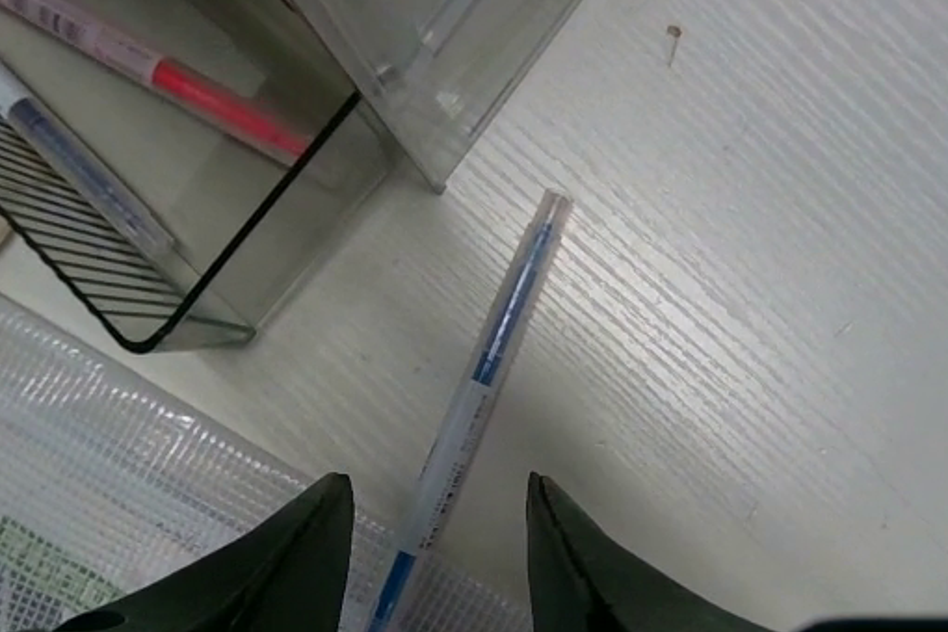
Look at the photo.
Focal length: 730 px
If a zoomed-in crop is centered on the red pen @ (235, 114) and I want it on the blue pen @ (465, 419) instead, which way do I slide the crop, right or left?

Right.

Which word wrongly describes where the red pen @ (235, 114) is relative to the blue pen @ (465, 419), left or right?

Right.

